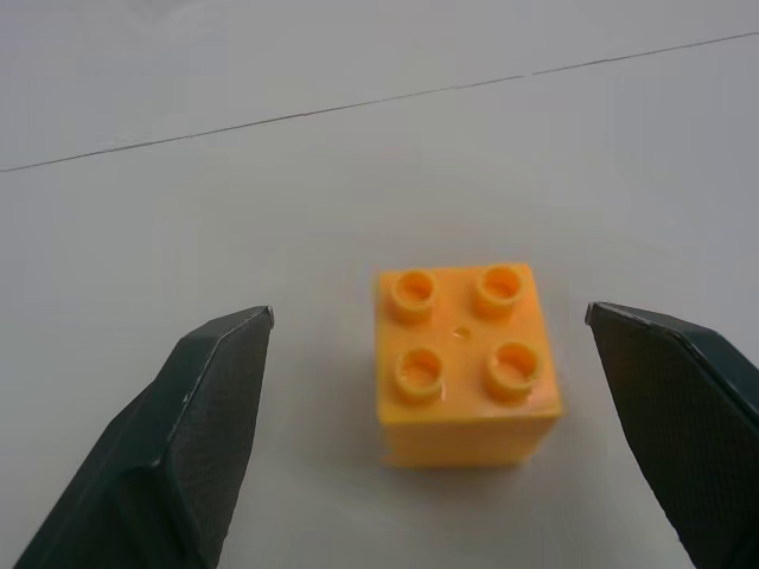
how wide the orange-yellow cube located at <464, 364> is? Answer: Around 3.1 centimetres.
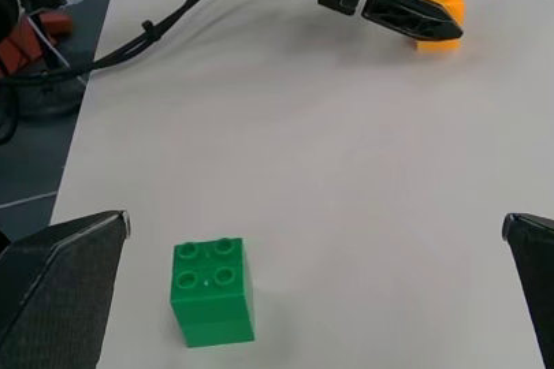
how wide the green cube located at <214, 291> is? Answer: Around 3.2 centimetres.
